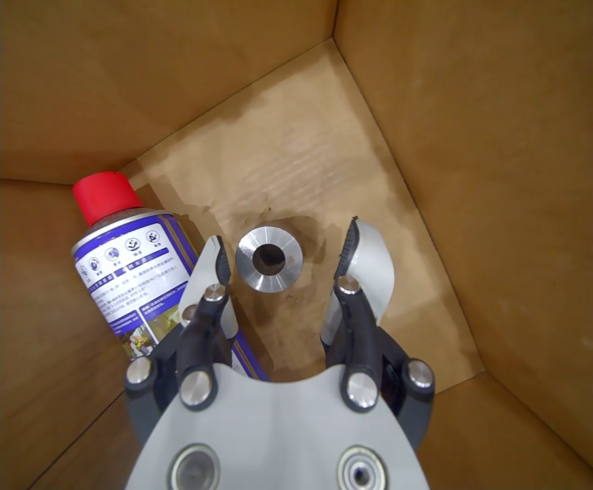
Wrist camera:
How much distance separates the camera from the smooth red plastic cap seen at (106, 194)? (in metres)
Around 0.13 metres
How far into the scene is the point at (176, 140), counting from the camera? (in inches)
Around 7 inches
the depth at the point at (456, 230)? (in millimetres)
Around 128 millimetres
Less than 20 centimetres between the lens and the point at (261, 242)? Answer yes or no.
Yes
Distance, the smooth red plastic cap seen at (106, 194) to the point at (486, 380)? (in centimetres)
Around 31 centimetres
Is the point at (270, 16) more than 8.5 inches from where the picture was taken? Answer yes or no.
No
